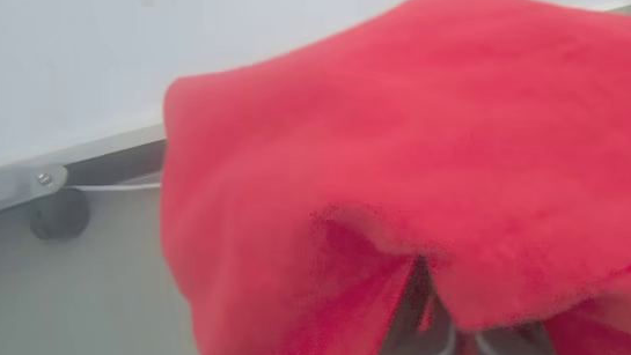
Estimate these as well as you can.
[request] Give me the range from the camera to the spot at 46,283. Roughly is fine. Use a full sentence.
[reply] The camera sees the spot at 46,283 at a depth of 73cm.
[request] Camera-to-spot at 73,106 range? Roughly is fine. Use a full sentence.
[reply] In camera coordinates, the spot at 73,106 has a depth of 73cm.
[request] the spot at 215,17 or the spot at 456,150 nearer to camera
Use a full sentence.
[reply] Comparing the spot at 215,17 and the spot at 456,150, the smaller distance from the camera belongs to the spot at 456,150.
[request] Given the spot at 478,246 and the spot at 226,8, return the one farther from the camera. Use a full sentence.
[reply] Of the spot at 478,246 and the spot at 226,8, the one sitting further away is the spot at 226,8.
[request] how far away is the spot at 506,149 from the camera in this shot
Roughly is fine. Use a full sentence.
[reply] From the lens, the spot at 506,149 is about 9cm away.
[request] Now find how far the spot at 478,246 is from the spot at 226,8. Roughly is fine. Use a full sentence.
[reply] From the spot at 226,8 to the spot at 478,246 it is 62cm.
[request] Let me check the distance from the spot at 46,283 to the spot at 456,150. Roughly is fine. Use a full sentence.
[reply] A string stretched from the spot at 46,283 to the spot at 456,150 would measure 73cm.
